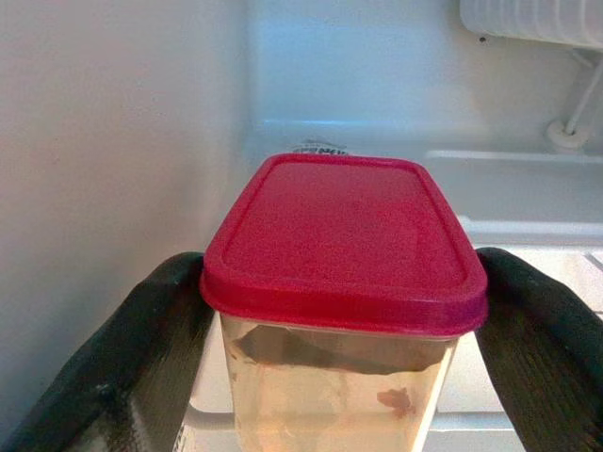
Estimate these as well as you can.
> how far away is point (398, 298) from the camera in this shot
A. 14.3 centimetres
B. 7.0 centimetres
B
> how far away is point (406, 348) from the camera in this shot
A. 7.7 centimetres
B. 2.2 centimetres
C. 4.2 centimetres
A
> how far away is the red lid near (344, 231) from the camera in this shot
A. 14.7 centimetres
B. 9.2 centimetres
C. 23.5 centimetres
B
